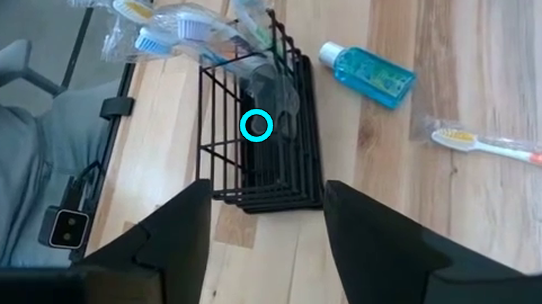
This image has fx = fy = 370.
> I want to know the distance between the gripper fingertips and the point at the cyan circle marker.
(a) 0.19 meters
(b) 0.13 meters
(a) 0.19 meters
